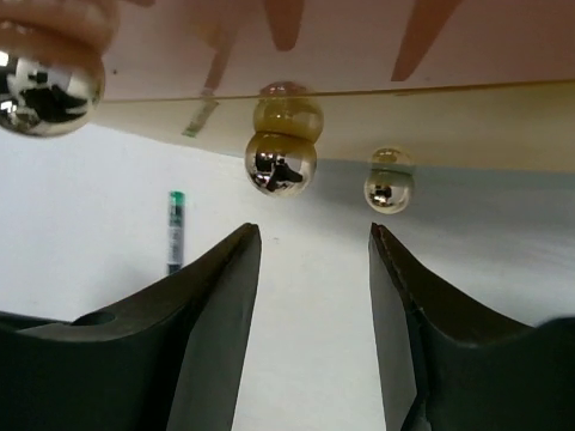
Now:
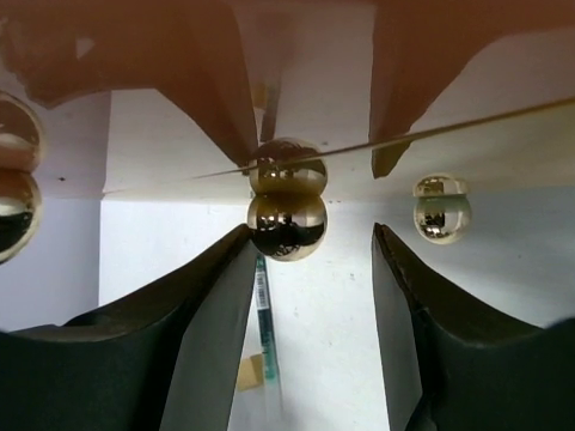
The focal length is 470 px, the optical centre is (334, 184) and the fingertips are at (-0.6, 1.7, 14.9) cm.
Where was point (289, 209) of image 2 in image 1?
[287, 153]
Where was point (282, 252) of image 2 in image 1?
[277, 188]
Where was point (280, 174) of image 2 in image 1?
[284, 114]
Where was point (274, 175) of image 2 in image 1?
[279, 115]
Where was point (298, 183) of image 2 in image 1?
[298, 128]
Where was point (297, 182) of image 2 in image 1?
[297, 126]
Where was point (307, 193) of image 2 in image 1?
[305, 140]
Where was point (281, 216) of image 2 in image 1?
[279, 158]
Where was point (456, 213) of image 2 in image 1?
[402, 188]
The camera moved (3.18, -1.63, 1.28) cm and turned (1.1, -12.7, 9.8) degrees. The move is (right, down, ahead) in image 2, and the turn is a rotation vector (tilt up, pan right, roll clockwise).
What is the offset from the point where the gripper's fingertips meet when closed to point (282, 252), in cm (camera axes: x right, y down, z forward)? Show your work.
Same point in image 1: (277, 188)
Lens distortion: small
Corrected for the turn = (277, 188) rotated by (-1.1, 12.7, -9.8) degrees = (383, 198)
Parallax in x = 383 - 282 = 101 px
Pixels from centre = 383 - 334 = 49 px
Depth = (focal length · move right - pixels from centre · move ahead) / parallax = (470 · 3.18 - 49 · 1.28) / 101 = (1494.6 - 62.72) / 101 = 1431.88 / 101 = 14.2 cm
Right of the camera = (x - centre x) · depth / focal length = (282 - 334) · 14.2 / 470 = -1.6 cm
Down from the camera = (y - centre y) · depth / focal length = (252 - 184) · 14.2 / 470 = 2.1 cm
From the fingertips = (right, down, depth) - fingertips = (-1.6, 2.1, 14.2) - (-0.6, 1.7, 14.9) = (-1.0, 0.4, -0.7) cm
Would the fingertips close on that exact spot? yes
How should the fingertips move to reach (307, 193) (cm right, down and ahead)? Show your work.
Same point in image 1: (305, 140)
Lens distortion: small
Corrected for the turn = (305, 140) rotated by (-1.1, 12.7, -9.8) degrees = (403, 145)
Parallax in x = 403 - 307 = 96 px
Pixels from centre = 403 - 334 = 69 px
Depth = (focal length · move right - pixels from centre · move ahead) / parallax = (470 · 3.18 - 69 · 1.28) / 96 = (1494.6 - 88.32) / 96 = 1406.28 / 96 = 14.6 cm
Right of the camera = (x - centre x) · depth / focal length = (307 - 334) · 14.6 / 470 = -0.8 cm
Down from the camera = (y - centre y) · depth / focal length = (193 - 184) · 14.6 / 470 = 0.3 cm
From the fingertips = (right, down, depth) - fingertips = (-0.8, 0.3, 14.6) - (-0.6, 1.7, 14.9) = (-0.2, -1.4, -0.3) cm
Would the fingertips close on that exact spot? maybe
